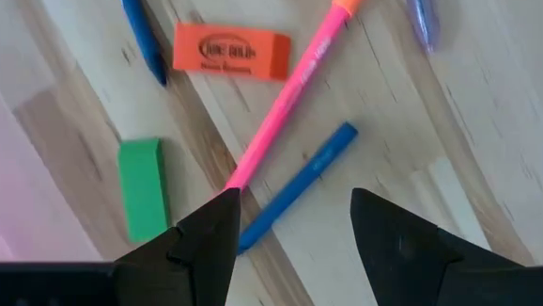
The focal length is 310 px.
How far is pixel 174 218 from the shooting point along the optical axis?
5.92 inches

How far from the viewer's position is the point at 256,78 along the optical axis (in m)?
0.14

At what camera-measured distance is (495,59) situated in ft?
0.41

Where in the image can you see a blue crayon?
[294,185]

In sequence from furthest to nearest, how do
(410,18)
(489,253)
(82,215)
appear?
(82,215), (410,18), (489,253)

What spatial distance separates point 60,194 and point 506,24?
0.22 m

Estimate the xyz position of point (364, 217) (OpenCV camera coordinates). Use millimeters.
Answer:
(29, 20, 94)

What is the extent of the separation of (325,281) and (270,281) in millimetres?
27

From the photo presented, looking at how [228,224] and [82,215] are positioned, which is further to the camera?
[82,215]

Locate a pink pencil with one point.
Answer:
(290, 82)

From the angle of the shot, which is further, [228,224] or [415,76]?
[415,76]

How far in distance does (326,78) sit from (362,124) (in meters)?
0.03

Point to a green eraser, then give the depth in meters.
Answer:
(144, 187), 0.145 meters

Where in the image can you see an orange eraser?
(231, 51)

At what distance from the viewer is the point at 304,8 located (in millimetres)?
130

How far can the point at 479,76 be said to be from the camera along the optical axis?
12.7cm

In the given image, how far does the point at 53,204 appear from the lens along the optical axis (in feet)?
0.51

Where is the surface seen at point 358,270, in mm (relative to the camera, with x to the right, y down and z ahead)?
(42, 56, 146)

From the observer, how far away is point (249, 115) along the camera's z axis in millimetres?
139

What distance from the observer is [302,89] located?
0.436ft

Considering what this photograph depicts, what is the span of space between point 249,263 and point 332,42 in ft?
0.36
